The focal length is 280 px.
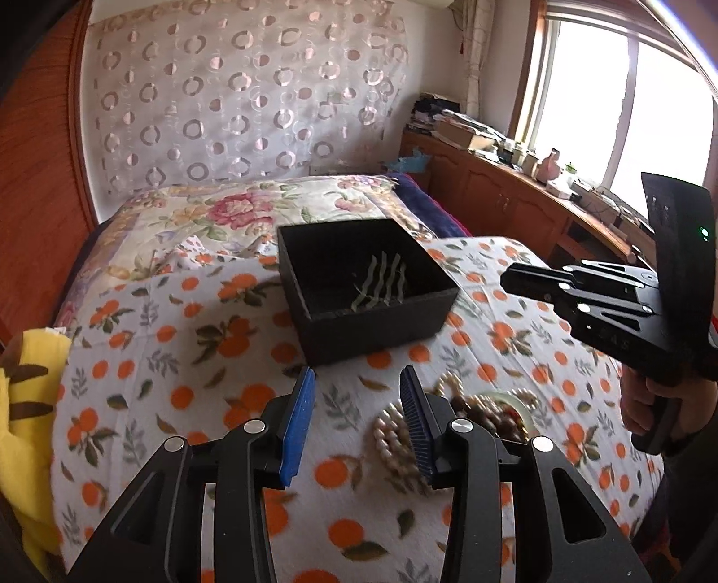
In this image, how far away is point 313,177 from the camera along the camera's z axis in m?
1.245

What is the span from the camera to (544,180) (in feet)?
4.012

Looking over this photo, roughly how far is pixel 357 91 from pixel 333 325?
2097 mm

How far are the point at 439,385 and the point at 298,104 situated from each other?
202.9cm

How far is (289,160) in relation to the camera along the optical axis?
71.29 inches

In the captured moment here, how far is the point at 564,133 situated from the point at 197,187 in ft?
7.307

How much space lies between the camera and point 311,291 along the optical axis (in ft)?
0.885

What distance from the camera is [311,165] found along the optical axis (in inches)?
74.99

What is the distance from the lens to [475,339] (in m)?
0.256

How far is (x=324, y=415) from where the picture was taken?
0.185m

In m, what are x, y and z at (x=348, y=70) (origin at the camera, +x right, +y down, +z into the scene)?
(-0.075, -1.667, 1.431)

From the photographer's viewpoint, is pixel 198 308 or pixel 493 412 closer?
pixel 493 412

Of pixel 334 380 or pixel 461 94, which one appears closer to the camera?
pixel 334 380

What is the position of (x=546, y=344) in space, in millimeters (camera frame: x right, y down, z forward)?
(216, 46, 263)

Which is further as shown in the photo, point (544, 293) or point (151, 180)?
point (151, 180)

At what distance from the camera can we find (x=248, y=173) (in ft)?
5.735

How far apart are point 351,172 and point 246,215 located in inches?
53.59

